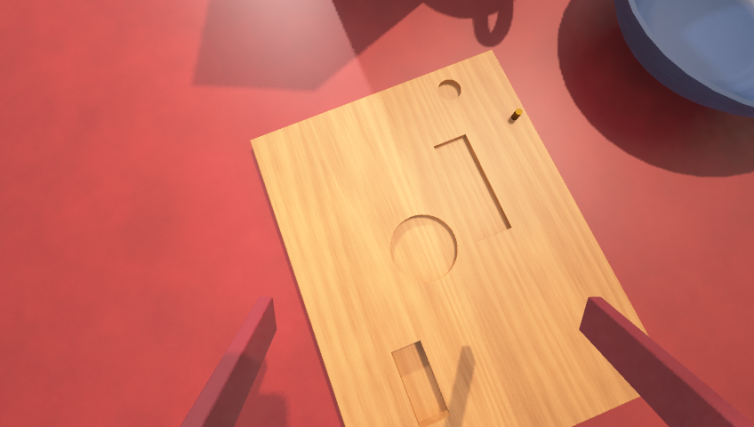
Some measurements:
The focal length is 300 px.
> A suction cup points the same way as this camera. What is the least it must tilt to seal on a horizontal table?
11 deg
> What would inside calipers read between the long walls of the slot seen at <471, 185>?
0.02 m
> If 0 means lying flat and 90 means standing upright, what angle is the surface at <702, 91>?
69 deg
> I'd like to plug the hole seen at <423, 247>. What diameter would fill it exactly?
0.04 m
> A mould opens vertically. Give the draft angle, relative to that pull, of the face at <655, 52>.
20 deg
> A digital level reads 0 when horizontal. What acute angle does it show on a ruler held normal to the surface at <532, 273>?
90 deg
